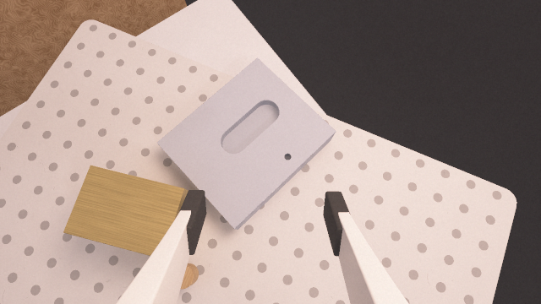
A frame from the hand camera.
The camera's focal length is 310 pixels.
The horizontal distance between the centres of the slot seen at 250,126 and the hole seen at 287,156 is 2 inches.
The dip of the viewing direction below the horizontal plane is 75 degrees.
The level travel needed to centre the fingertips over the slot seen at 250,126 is 4 inches.
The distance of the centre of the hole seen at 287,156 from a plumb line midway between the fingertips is 3 inches.
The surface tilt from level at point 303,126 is 0 degrees.
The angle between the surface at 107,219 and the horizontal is 0 degrees.
